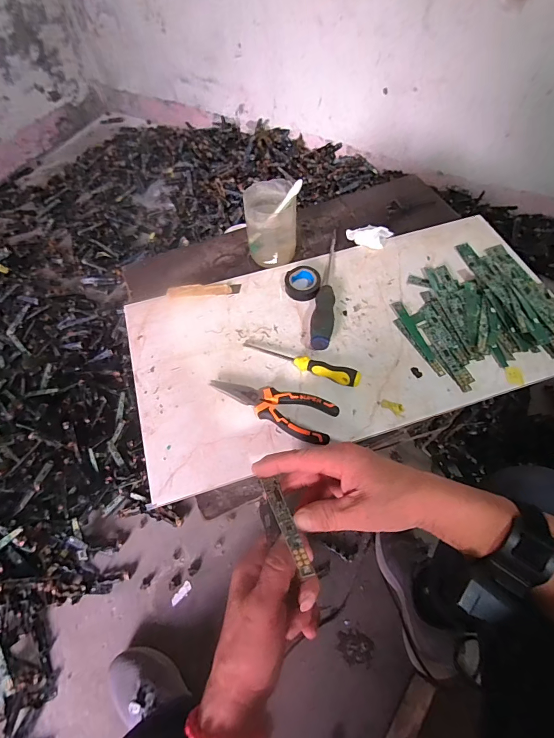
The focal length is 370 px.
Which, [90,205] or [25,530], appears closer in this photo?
[25,530]

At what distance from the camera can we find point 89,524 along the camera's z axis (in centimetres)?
77.7

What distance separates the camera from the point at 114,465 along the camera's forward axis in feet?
2.659

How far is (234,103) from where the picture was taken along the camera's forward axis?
4.266 feet

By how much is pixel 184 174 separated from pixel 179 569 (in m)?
1.214

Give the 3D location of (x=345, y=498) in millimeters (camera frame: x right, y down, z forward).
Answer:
(55, 106, 302)

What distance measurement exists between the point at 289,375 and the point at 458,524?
0.250 meters

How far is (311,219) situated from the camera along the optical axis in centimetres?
63.7

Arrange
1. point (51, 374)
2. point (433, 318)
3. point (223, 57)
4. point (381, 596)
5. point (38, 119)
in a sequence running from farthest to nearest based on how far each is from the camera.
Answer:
point (38, 119) → point (223, 57) → point (51, 374) → point (381, 596) → point (433, 318)

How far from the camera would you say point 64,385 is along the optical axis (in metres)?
0.891

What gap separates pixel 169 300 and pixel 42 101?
134.3 centimetres

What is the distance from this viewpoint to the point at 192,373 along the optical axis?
1.572 feet

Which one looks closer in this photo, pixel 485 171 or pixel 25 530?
pixel 25 530

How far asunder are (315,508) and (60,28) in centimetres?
177.9

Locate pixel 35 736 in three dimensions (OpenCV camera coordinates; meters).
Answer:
(-0.409, 0.623, 0.629)

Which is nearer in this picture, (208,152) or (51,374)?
(51,374)

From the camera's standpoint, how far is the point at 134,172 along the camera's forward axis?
1316 mm

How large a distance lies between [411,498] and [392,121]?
1197 millimetres

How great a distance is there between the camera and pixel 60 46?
1.296m

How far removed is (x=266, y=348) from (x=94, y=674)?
0.690m

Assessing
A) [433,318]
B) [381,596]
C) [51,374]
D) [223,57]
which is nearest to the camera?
[433,318]

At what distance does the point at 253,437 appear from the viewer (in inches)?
17.13

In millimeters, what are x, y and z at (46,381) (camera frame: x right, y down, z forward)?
(-556, 31, 896)
